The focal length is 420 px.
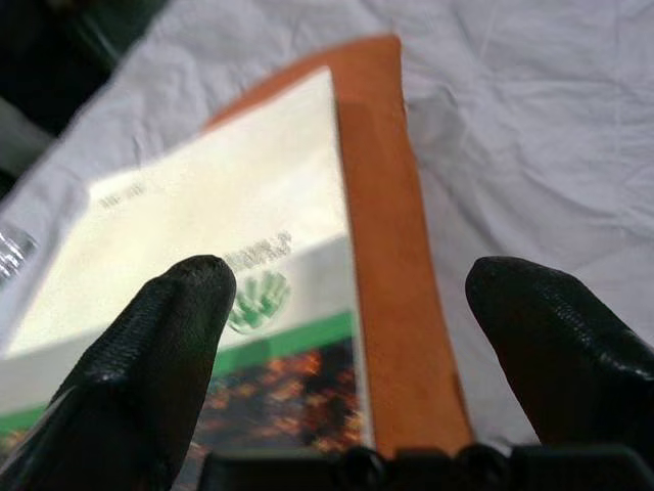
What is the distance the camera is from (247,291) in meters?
0.168

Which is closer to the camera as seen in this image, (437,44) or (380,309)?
(380,309)

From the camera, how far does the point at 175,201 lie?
23.5 cm

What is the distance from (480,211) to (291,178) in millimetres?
143

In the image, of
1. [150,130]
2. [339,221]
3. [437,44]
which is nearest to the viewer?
[339,221]

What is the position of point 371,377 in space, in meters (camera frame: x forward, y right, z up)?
(0.140, 0.015, -0.046)

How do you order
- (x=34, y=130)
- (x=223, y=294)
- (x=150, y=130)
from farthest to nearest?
(x=34, y=130), (x=150, y=130), (x=223, y=294)

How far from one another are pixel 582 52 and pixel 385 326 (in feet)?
1.008

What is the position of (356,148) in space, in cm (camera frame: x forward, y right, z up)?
(21.9, 1.6, 4.9)

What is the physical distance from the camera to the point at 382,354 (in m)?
0.148

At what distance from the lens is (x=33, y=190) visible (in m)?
0.591

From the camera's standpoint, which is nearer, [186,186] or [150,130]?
[186,186]

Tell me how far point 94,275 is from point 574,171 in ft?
0.977

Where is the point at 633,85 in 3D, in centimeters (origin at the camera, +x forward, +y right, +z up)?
(28.9, 21.6, 10.9)

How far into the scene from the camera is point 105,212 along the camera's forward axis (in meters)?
0.262

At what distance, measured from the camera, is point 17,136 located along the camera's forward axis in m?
0.780

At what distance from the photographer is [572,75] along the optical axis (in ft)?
1.041

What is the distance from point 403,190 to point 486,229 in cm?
8.5

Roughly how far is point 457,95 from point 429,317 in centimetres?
24.8

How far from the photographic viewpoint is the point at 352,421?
0.404 feet

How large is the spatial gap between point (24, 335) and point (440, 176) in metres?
0.278

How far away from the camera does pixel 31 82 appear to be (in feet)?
2.774
